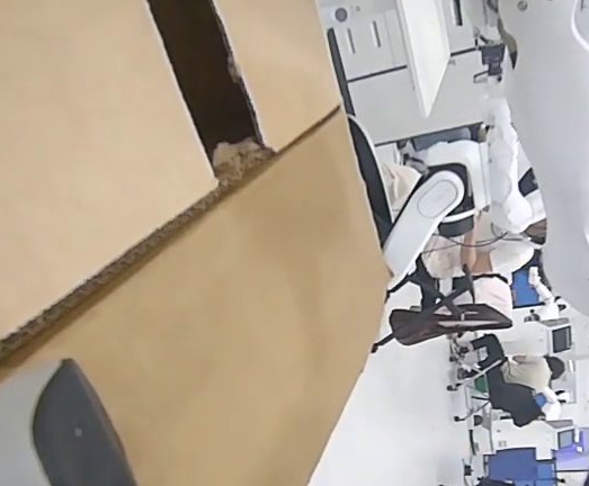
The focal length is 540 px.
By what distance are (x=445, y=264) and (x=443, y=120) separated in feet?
2.971

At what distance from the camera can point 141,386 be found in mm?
142

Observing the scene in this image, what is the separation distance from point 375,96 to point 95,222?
10.535 ft

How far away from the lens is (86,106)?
0.142 m

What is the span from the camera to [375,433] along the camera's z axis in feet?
9.771

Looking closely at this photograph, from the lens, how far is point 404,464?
131.52 inches

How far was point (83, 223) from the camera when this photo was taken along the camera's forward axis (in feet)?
0.450

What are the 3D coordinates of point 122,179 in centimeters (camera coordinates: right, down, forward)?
(-4.4, -1.5, 14.9)

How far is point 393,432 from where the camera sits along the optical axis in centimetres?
325.1

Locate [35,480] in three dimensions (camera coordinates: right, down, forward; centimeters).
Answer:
(-4.1, 3.7, 8.2)

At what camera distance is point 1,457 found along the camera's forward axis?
0.083m

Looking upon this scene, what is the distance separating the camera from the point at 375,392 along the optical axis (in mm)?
3082

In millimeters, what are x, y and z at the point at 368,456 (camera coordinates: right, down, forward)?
(412, 1177, 2834)

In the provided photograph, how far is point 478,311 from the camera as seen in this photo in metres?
2.919
